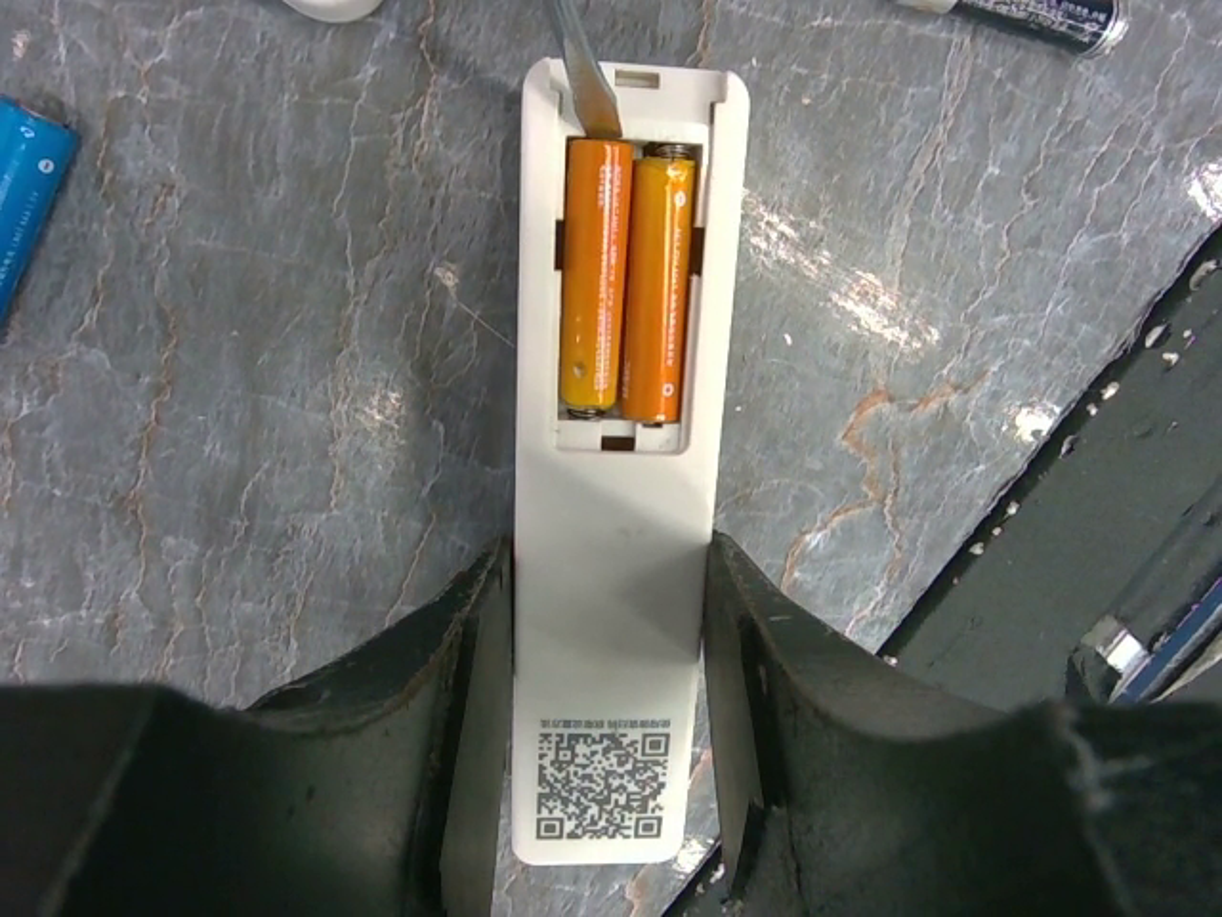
[request] After rotating the image 180 degrees, does the blue battery at (35, 144) appear to the left of the orange battery at (600, 163)?
A) no
B) yes
[reply] A
[request] Would a gripper nudging the blue battery at (35, 144) straight to the image's closest side edge push it left or right?
A) right
B) left
[reply] B
